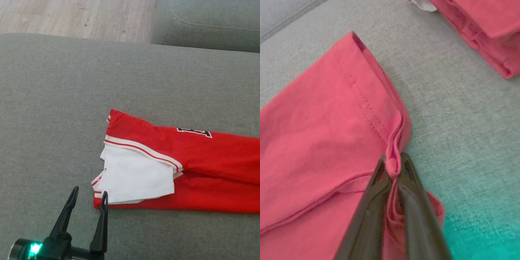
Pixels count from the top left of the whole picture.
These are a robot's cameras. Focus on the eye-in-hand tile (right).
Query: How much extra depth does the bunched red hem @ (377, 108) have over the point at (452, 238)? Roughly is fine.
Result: Looks like 2 cm.
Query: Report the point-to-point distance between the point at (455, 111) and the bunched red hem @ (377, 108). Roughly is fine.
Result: Looks like 5 cm.
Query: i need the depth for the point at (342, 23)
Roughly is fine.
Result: That's 19 cm.
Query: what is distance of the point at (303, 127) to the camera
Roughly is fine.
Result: It's about 11 cm away.
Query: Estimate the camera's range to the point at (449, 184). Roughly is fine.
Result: 9 cm.
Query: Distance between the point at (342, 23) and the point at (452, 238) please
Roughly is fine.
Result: approx 21 cm
